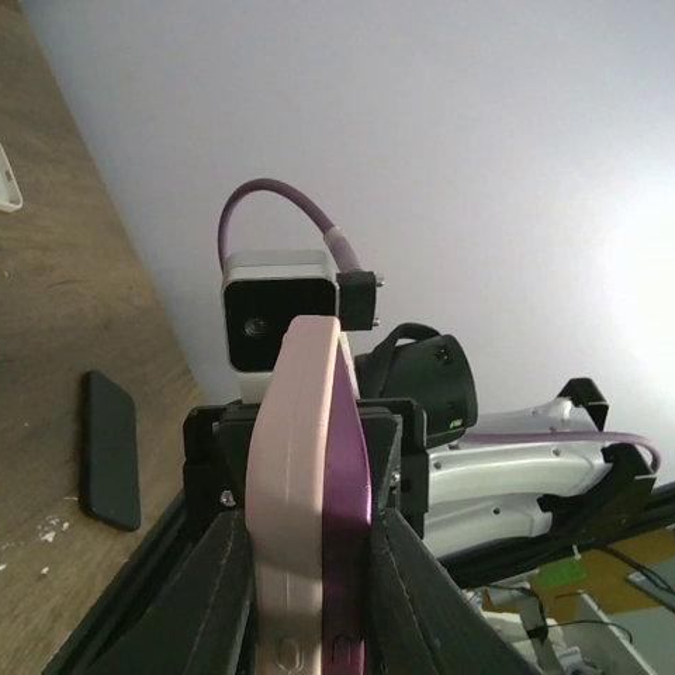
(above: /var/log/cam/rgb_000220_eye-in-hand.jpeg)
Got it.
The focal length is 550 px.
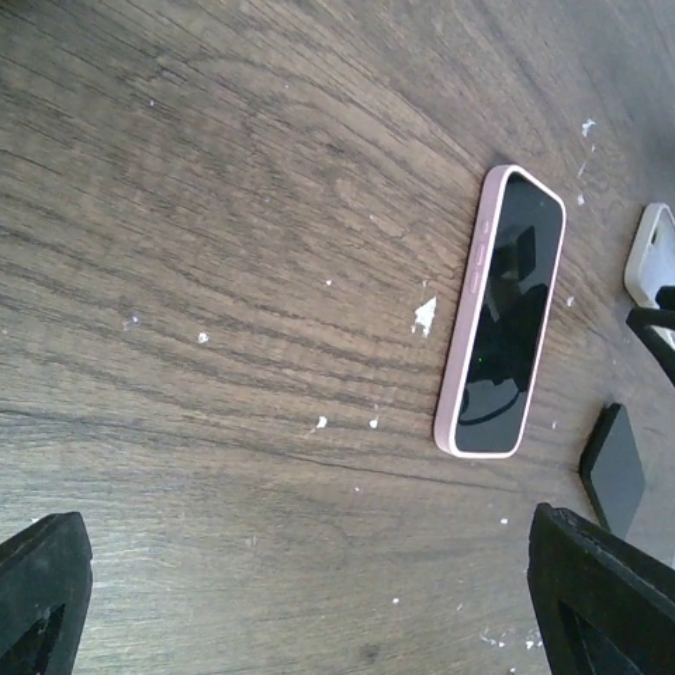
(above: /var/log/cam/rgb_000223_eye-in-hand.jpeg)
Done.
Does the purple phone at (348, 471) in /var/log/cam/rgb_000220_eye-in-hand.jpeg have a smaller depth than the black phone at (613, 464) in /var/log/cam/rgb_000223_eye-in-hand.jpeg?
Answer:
Yes
